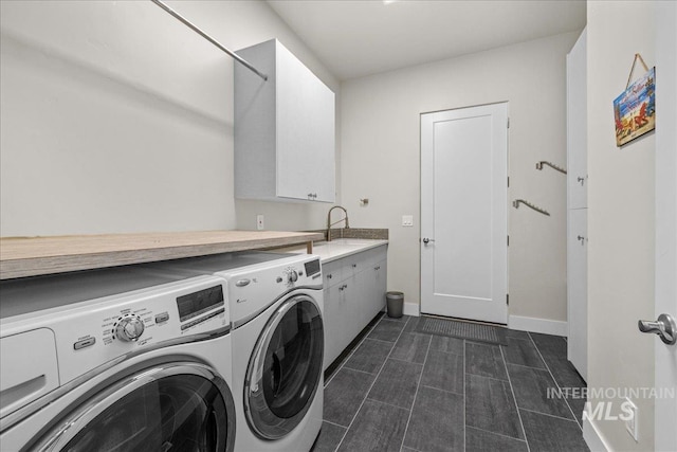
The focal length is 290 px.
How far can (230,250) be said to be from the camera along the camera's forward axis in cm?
106

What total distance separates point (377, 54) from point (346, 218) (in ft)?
6.02

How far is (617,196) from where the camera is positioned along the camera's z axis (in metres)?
1.13

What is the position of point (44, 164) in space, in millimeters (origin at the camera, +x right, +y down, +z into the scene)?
(-1139, -238, 1106)

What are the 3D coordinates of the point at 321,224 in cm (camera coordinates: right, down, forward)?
(-20, -1, 320)

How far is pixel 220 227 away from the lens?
188 cm

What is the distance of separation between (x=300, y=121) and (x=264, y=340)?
5.22 ft

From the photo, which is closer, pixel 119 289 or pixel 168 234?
pixel 119 289

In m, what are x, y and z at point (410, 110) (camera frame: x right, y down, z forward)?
(0.83, -1.32, 3.25)

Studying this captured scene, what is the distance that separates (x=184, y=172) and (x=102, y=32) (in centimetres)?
69

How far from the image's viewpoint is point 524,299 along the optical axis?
9.25 ft

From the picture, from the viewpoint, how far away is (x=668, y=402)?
1.90 feet

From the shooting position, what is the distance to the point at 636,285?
101 centimetres

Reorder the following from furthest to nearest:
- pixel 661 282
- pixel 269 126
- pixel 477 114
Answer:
pixel 477 114 > pixel 269 126 > pixel 661 282

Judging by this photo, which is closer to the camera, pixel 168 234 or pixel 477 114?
pixel 168 234

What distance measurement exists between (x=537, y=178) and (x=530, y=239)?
0.60 m

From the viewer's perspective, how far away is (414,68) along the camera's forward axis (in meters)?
3.24

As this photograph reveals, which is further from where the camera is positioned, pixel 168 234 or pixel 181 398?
pixel 168 234

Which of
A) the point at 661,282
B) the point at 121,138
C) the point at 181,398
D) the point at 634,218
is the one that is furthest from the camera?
the point at 121,138

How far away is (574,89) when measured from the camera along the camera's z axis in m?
2.05

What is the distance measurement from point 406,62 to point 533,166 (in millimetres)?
1730

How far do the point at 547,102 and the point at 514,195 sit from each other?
919 millimetres

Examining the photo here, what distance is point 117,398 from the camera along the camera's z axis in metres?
0.58
